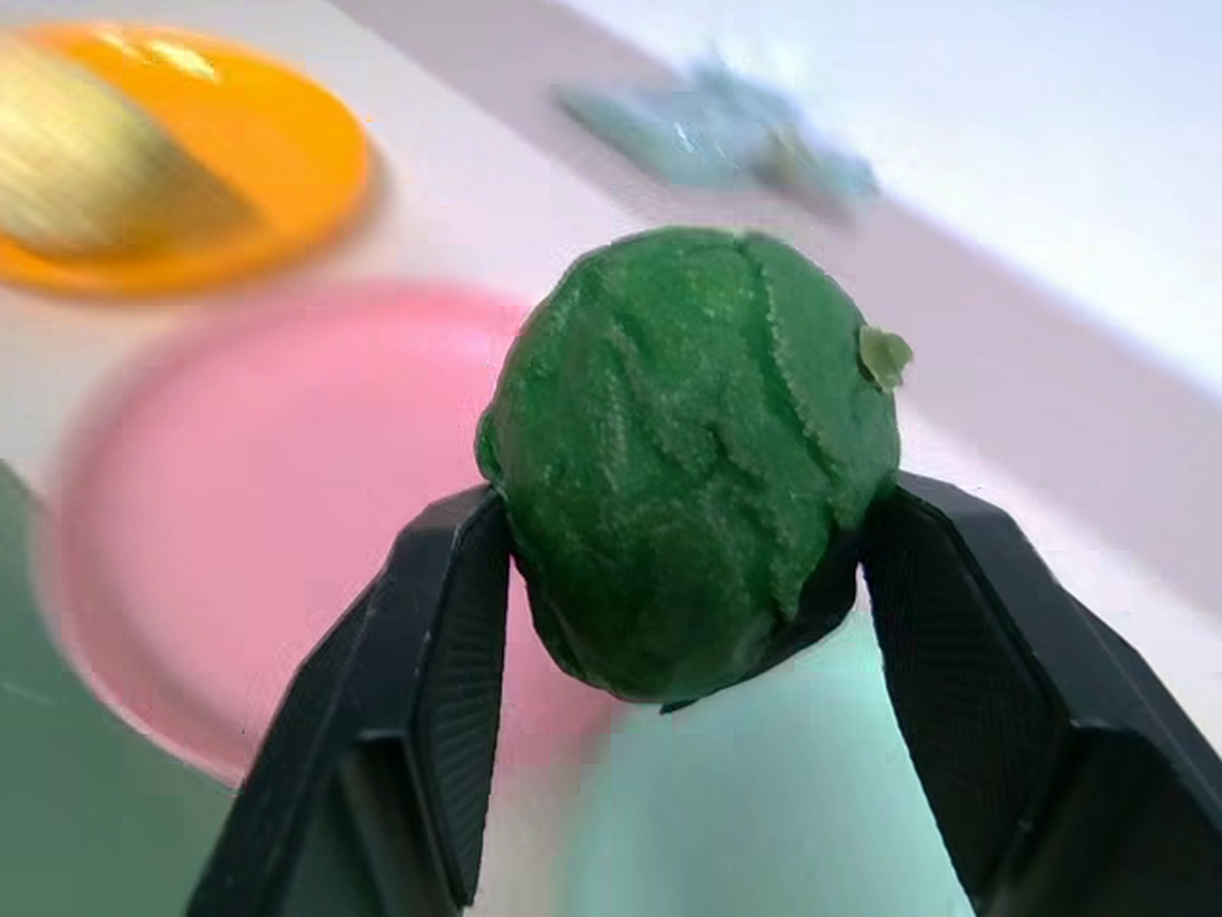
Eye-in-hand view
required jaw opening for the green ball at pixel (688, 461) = 43 mm
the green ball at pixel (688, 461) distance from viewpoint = 77 mm
